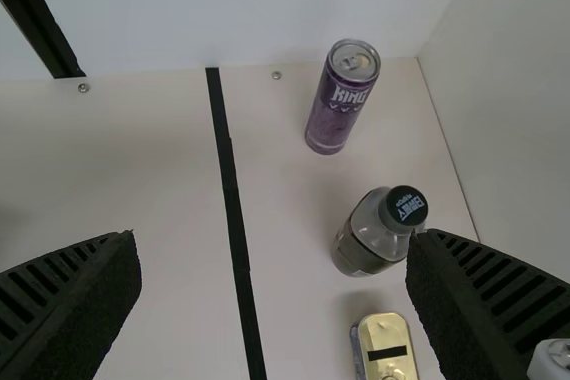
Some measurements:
1. How far away from the viewer does the purple can at (341,97) sit?
1) 1166 millimeters
2) 1969 millimeters
3) 409 millimeters
4) 690 millimeters
3
2. check: width of the purple can at (341,97) < 120 millimeters?
1) No
2) Yes
2
